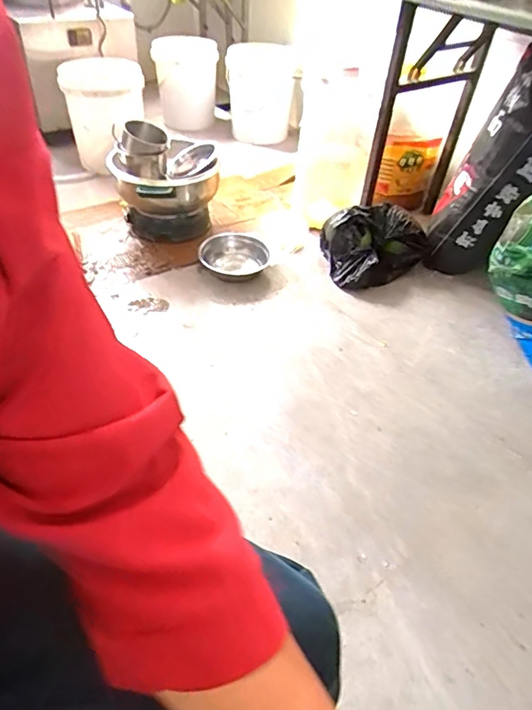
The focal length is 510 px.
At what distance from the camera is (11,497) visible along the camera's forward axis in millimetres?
263

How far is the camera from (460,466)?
105.4 cm

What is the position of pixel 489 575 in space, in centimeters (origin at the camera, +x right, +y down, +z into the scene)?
(38.8, 38.4, 88.6)

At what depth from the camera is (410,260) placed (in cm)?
158.4

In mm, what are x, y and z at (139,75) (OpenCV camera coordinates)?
(-507, -1116, 2041)

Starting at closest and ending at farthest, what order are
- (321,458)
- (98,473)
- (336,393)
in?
(98,473), (321,458), (336,393)

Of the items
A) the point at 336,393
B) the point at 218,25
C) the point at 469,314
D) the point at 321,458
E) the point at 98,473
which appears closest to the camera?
the point at 98,473

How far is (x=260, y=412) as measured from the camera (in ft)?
3.93

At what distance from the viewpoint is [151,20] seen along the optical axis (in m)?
2.45

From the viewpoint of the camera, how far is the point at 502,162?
137.3cm

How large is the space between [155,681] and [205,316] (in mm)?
1241

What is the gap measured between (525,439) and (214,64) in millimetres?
2052

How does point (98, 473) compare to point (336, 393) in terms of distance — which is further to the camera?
point (336, 393)

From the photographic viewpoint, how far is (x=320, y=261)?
5.306 feet

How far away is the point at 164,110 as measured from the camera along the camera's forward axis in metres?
2.45

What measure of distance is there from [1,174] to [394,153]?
1.73 m

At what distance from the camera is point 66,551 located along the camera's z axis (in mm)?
264

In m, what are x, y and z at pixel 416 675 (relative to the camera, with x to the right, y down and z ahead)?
(0.232, 0.495, 0.788)

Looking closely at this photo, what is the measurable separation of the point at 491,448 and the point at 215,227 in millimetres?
1120

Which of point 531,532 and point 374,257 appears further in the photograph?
point 374,257

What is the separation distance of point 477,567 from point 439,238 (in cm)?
96.6

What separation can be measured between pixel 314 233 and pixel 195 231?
39.1 centimetres
